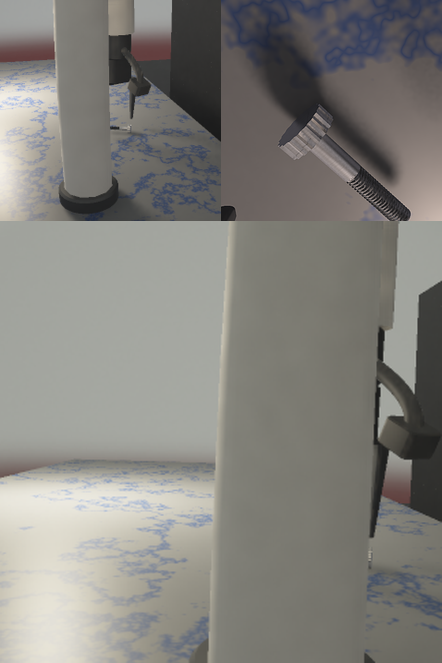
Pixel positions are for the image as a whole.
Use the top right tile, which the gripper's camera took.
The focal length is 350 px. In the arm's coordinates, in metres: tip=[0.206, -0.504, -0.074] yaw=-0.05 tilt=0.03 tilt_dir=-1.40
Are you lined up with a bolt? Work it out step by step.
Bolt: at (338, 160)
Going straight down, the gripper lands at: (351, 175)
Gap right in the image ~ -0.004 m
Gap up in the image ~ 0.015 m
Image right, in the arm's axes = (cos(yaw), sin(yaw)) = (cos(-0.05), sin(-0.05)) = (0.999, -0.050)
Image up, in the arm's axes = (-sin(yaw), cos(yaw)) = (0.050, 0.999)
Move = gap right * image right + gap up * image up = -0.004 * (0.999, -0.050) + 0.015 * (0.050, 0.999) = (-0.003, 0.015) m
Goal = tip + move = (0.206, -0.504) + (-0.003, 0.015) = (0.203, -0.489) m
Distance to move = sqrt((-0.003)**2 + 0.015**2) = 0.015 m
Lined up (within 0.02 m)? 0.015 < 0.02, so yes
